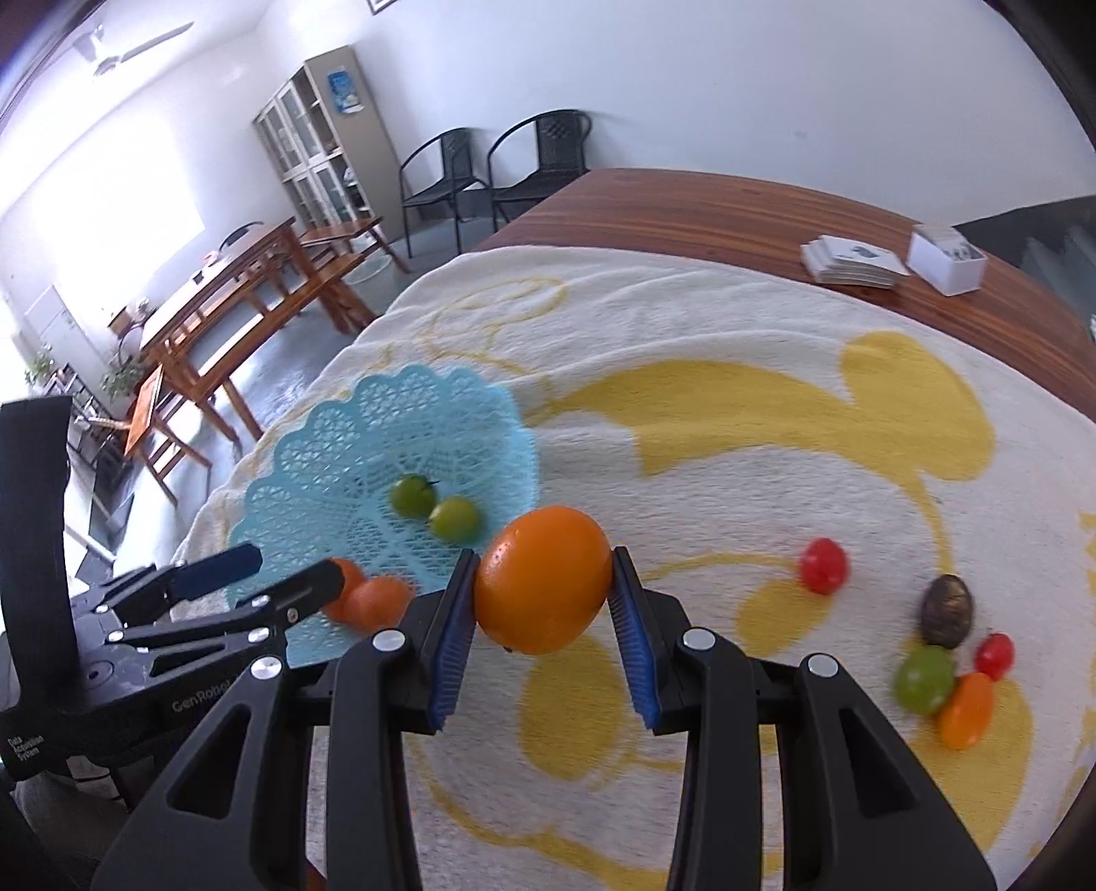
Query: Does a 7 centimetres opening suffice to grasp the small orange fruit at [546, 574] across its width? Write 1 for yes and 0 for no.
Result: 1
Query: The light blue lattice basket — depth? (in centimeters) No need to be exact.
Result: 28 centimetres
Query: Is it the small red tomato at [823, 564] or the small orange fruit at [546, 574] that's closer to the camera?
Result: The small orange fruit
